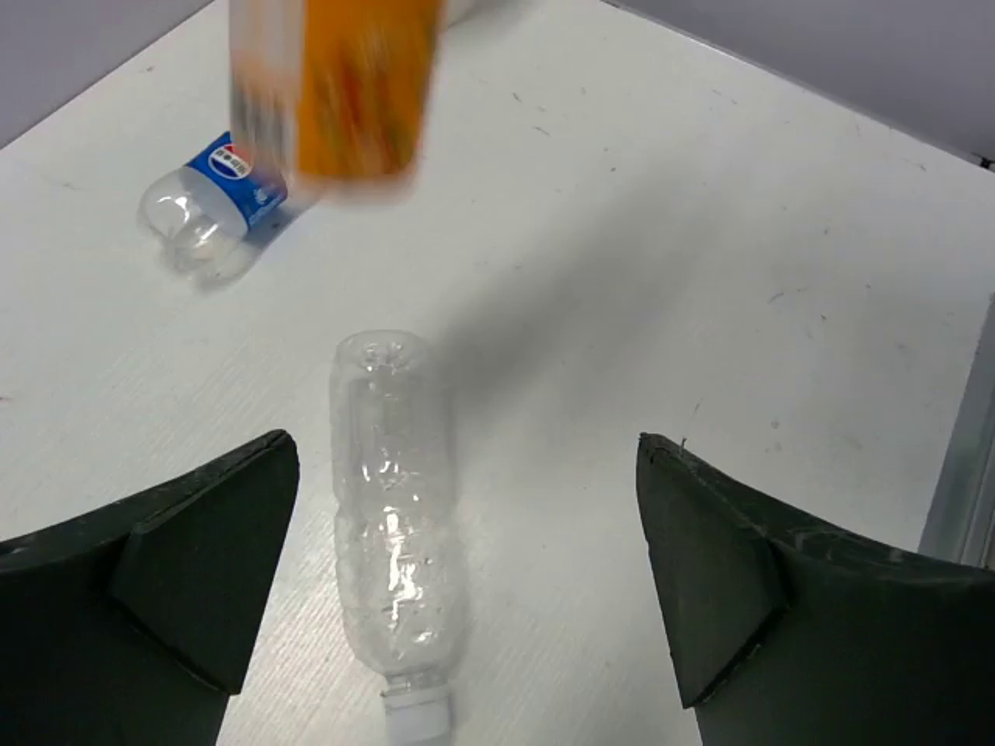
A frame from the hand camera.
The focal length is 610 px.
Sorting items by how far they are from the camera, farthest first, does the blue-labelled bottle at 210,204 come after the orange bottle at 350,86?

No.

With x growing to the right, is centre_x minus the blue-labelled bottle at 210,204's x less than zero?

No.

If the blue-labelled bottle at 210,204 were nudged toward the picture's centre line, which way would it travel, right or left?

Right.

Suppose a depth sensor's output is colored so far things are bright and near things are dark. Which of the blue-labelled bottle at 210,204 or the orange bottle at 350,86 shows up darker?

The orange bottle.

